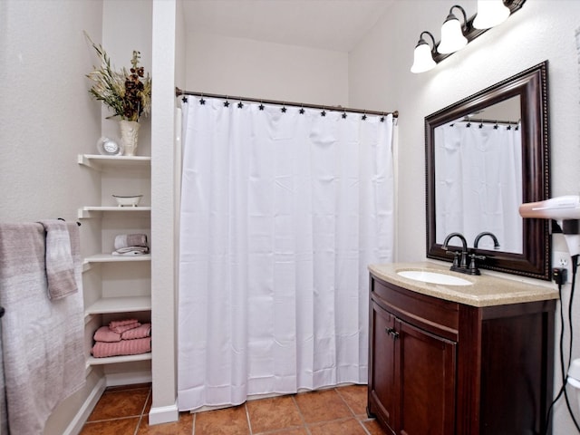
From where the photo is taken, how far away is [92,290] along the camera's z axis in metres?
1.98

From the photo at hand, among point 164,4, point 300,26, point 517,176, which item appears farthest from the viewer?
point 300,26

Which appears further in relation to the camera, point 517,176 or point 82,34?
point 82,34

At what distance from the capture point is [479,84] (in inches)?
61.9

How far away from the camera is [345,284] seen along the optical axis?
2145mm

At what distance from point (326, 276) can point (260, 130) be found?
1161mm

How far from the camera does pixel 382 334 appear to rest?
5.30 feet

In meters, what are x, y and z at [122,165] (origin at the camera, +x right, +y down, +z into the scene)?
(-1.23, -0.38, 2.08)

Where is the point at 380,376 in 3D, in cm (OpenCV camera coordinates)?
(52, 92, 164)

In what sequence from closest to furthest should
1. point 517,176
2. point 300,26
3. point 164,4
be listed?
point 517,176 < point 164,4 < point 300,26

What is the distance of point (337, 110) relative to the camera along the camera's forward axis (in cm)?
212

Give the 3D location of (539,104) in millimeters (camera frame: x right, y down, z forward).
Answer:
(1107, -500, 1251)

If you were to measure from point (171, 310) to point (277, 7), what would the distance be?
2.48 m

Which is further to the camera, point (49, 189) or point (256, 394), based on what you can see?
point (256, 394)

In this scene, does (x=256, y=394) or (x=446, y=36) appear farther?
(x=256, y=394)

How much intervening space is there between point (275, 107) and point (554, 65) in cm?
148

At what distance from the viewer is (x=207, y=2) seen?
227 cm

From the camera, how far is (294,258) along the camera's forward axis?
2008mm

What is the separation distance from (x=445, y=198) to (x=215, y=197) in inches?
59.4

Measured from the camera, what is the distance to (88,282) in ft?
6.26

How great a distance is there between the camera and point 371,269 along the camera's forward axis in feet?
5.72

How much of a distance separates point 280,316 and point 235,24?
99.7 inches

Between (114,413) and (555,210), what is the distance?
2.66 m
